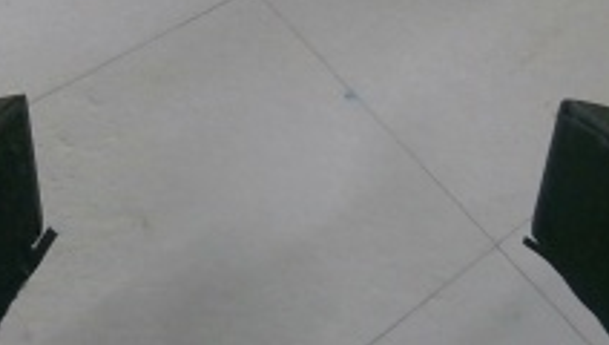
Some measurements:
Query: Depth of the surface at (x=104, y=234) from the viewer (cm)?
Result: 13.3
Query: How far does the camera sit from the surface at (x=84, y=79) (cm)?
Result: 15.1
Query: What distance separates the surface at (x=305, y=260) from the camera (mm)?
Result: 136
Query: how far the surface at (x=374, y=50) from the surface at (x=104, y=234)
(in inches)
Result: 3.3
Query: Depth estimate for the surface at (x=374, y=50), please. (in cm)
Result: 16.7
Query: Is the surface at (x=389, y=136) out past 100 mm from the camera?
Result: Yes
